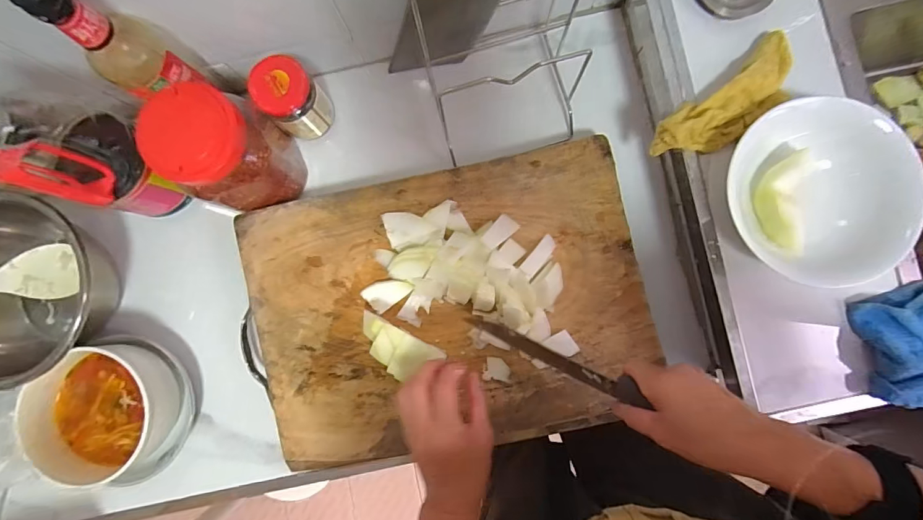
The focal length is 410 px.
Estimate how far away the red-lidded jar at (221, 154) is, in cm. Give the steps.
Opposite edges: (138, 111), (304, 187)
Real span ≈ 20.1 cm
Span in the image = √((304 − 138)² + (187 − 111)²) = 183 px
Distance = focal length × real span ÷ span in the image = 410 × 20.1 ÷ 183 = 45.0 cm
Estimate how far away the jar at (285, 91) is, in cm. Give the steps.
Opposite edges: (260, 60), (321, 137)
Real span ≈ 11.7 cm
Span in the image = √((321 − 260)² + (137 − 60)²) = 98 px
Distance = focal length × real span ÷ span in the image = 410 × 11.7 ÷ 98 = 48.9 cm
